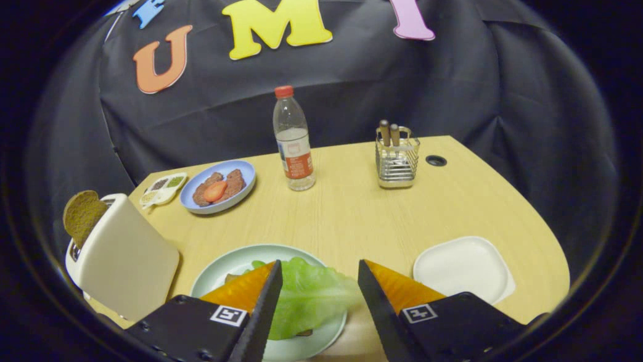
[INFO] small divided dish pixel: (163, 189)
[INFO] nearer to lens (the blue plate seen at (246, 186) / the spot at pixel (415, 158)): spot at pixel (415, 158)
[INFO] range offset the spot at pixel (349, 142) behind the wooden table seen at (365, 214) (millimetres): 387
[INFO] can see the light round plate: Yes
